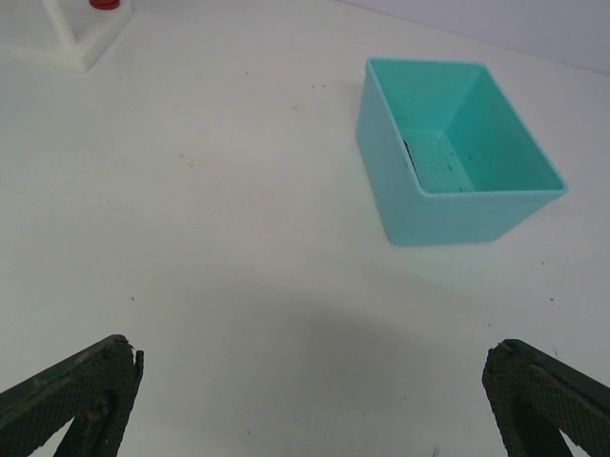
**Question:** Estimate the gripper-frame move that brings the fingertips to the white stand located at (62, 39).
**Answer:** Left 0.223 meters; up 0.079 meters; forward 0.307 meters

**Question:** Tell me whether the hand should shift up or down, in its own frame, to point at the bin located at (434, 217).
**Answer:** Down

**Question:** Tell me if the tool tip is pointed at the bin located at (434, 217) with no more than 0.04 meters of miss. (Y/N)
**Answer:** N

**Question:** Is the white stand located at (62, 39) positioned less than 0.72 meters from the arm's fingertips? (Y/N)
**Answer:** Y

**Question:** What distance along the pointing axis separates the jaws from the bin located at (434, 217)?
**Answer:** Approximately 0.153 meters

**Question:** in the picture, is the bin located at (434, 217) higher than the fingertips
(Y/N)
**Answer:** Y

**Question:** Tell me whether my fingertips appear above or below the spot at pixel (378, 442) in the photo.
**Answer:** Above

